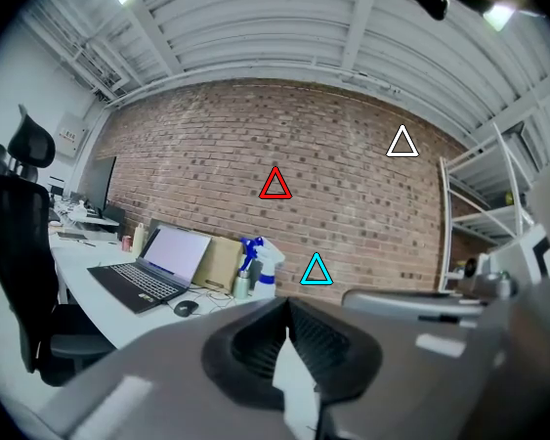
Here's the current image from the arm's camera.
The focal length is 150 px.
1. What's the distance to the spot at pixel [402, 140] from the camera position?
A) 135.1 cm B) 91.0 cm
B
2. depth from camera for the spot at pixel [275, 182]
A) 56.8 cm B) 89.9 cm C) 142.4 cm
B
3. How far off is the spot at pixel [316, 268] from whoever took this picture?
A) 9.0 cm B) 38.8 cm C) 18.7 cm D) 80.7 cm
D
